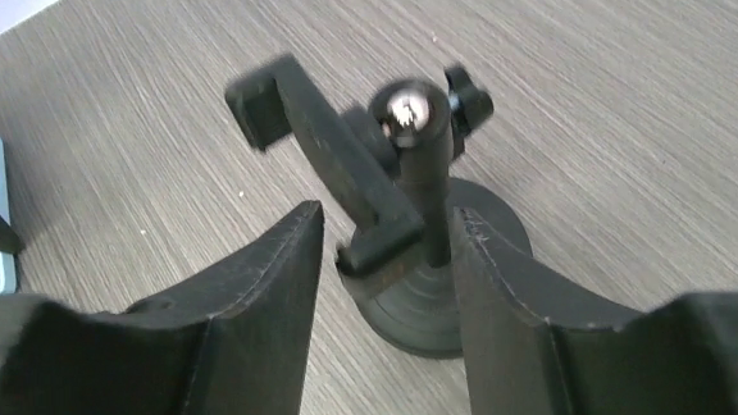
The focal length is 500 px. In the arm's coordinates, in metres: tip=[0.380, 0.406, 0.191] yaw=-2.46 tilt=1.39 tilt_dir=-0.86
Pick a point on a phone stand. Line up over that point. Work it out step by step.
Phone stand: at (424, 172)
Going straight down, the gripper lands at: (384, 220)
Gap right in the image: about 0.012 m
Gap up in the image: about 0.018 m
Image right, in the arm's axes = (cos(yaw), sin(yaw)) = (cos(-2.46), sin(-2.46)) = (-0.777, -0.630)
Image up, in the arm's axes = (-sin(yaw), cos(yaw)) = (0.630, -0.777)
Move = gap right * image right + gap up * image up = 0.012 * (-0.777, -0.630) + 0.018 * (0.630, -0.777) = (0.002, -0.022) m
Goal = tip + move = (0.380, 0.406) + (0.002, -0.022) = (0.382, 0.384) m
Distance to move = sqrt(0.002^2 + (-0.022)^2) = 0.022 m
Already lined up (within 0.02 m)? 0.022 >= 0.02, so no
